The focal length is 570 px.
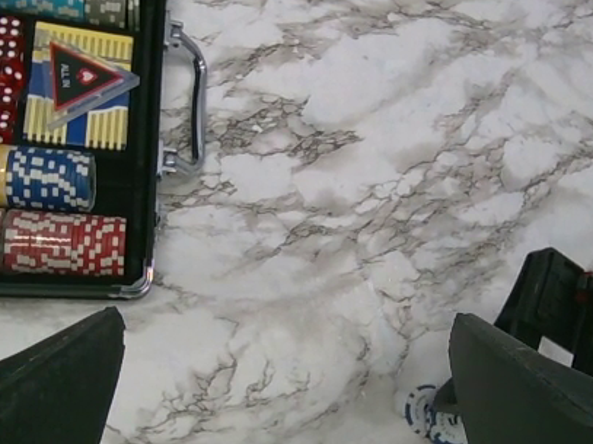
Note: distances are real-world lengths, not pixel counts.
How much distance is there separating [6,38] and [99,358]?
0.348 meters

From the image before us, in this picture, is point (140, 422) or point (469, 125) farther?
point (469, 125)

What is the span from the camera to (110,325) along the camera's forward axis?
0.140 metres

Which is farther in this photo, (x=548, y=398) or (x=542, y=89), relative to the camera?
(x=542, y=89)

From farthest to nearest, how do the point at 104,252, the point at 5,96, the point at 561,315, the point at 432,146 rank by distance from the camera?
the point at 432,146, the point at 5,96, the point at 104,252, the point at 561,315

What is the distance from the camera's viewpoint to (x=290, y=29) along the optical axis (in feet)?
1.666

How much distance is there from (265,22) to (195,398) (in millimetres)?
318

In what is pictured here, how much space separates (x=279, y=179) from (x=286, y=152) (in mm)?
26

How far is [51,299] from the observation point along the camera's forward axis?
379mm

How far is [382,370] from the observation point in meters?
0.432

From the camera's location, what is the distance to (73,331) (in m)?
0.127

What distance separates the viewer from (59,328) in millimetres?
378

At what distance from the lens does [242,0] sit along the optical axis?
1.651 ft

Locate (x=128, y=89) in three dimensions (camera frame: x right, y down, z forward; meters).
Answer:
(-0.118, -0.093, 0.411)

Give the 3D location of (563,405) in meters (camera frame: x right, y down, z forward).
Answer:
(0.040, 0.027, 0.083)

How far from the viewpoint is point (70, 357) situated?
117 mm

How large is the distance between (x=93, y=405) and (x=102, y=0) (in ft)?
1.182

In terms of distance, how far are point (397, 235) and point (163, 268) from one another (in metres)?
0.191

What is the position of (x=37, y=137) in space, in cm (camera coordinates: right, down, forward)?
(-17.2, -5.6, 38.5)

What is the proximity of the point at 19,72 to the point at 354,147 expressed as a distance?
0.258 meters

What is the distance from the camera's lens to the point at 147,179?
390 mm

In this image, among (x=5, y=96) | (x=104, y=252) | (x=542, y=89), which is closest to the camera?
(x=104, y=252)

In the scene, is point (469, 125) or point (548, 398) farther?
point (469, 125)
